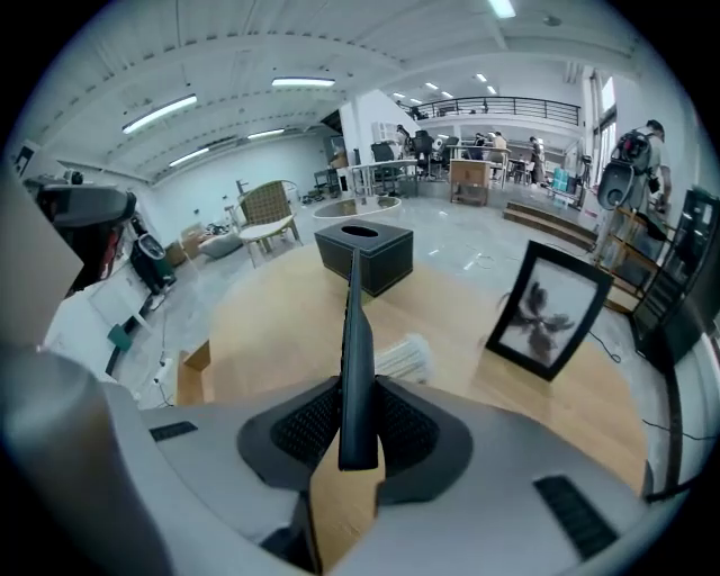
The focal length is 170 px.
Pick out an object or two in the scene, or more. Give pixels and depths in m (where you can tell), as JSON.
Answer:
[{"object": "black tissue box", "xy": [366, 258], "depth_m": 0.274}, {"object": "black remote control", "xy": [353, 336]}]

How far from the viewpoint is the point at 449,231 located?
1.690 metres

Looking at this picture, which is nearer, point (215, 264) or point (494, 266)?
point (494, 266)

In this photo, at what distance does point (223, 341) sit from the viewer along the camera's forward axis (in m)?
0.294

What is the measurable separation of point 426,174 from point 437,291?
451.0cm

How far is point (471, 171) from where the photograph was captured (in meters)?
2.119

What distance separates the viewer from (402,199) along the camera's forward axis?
3.195 metres

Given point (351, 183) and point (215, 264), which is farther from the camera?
point (351, 183)

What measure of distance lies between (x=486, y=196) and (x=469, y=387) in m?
3.528

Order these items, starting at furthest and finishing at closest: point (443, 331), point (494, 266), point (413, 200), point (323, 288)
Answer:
point (413, 200) → point (494, 266) → point (323, 288) → point (443, 331)

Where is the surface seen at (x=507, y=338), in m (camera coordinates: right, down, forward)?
(0.199, 0.062, 0.180)

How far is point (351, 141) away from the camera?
3879mm

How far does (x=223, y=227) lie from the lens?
2.396m

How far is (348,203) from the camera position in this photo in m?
1.313

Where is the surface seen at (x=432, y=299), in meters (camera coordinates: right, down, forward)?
(0.136, 0.014, 0.299)

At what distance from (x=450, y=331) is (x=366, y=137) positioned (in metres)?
5.457

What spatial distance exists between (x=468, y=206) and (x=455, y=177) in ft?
1.852

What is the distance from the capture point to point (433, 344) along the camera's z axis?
0.754 feet
